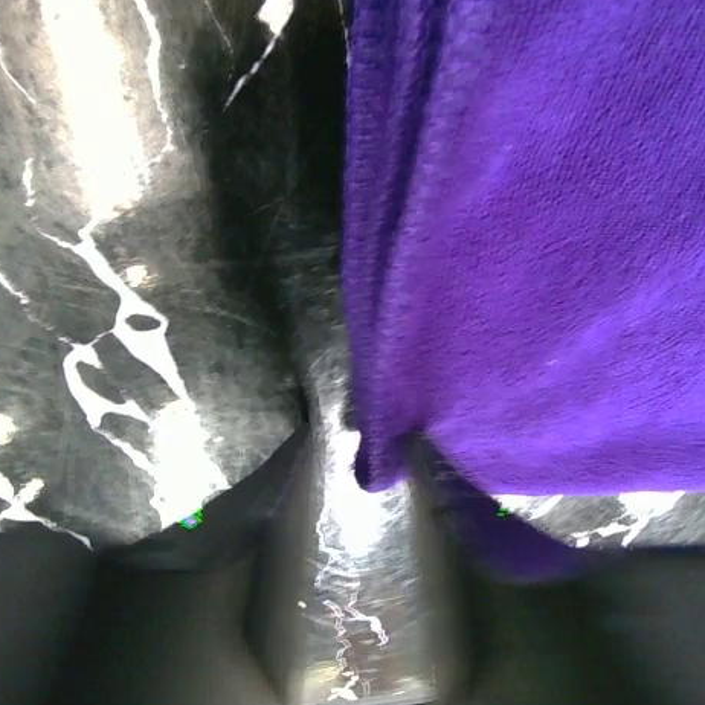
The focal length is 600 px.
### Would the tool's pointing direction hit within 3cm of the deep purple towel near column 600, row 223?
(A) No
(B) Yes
(A)

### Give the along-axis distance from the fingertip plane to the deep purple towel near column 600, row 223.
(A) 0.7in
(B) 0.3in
(A)

